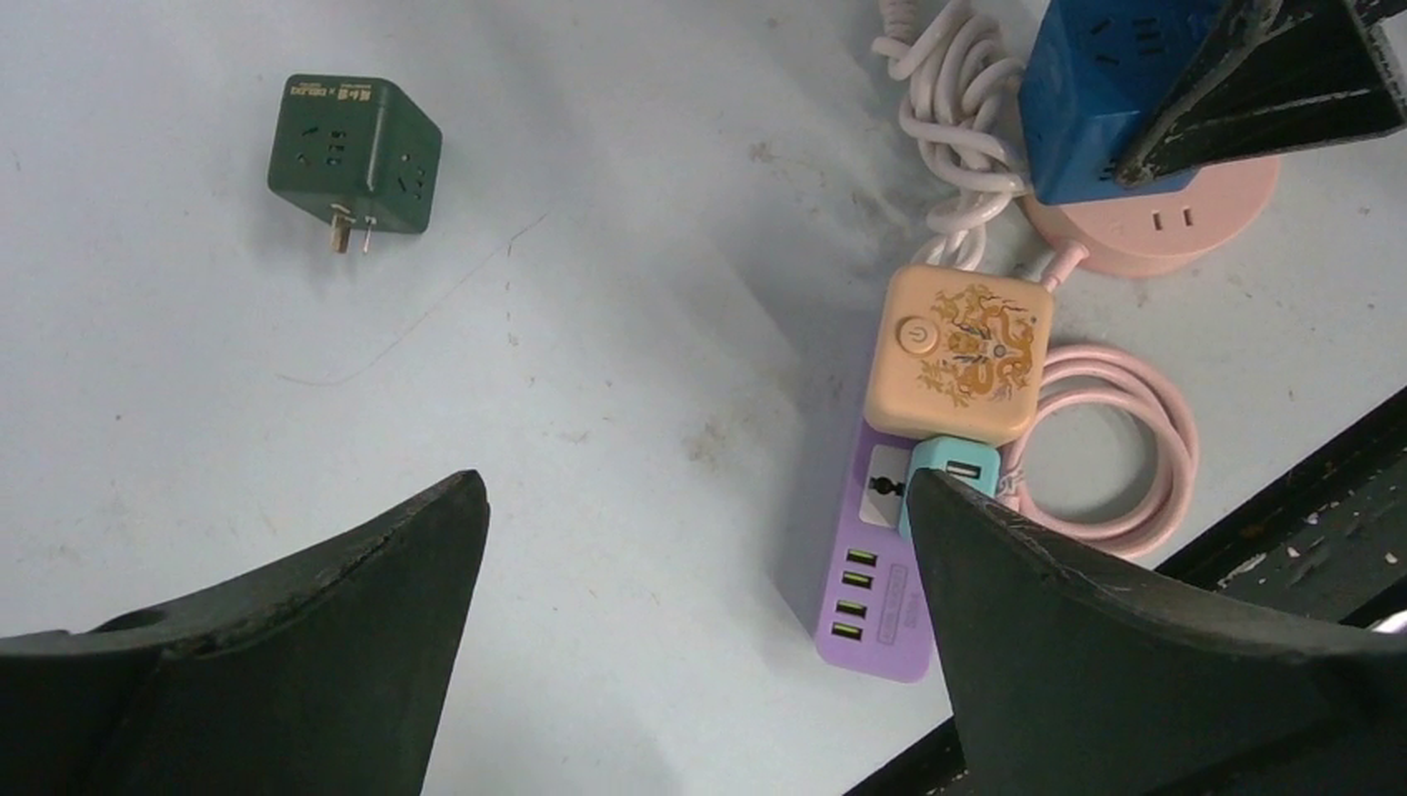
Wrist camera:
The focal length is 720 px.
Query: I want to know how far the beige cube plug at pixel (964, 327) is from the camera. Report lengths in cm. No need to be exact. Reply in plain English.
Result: From the viewpoint of this photo, the beige cube plug at pixel (964, 327) is 25 cm away.
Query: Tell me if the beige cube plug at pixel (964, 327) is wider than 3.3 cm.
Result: Yes.
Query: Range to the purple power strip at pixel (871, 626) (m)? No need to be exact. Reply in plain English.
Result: Looking through the camera, the purple power strip at pixel (871, 626) is about 0.30 m away.
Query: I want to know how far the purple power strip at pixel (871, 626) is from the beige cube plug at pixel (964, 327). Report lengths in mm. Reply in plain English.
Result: distance from the purple power strip at pixel (871, 626) to the beige cube plug at pixel (964, 327) is roughly 131 mm
